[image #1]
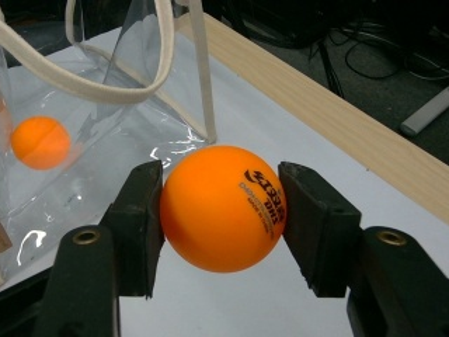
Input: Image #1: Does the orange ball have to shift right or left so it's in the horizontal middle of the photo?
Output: right
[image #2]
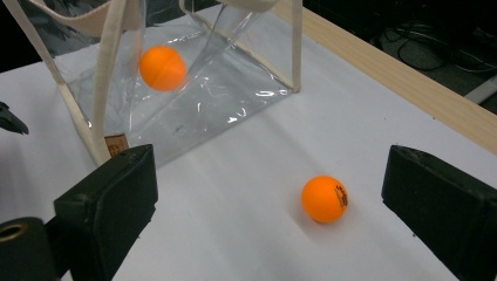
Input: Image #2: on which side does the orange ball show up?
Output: left
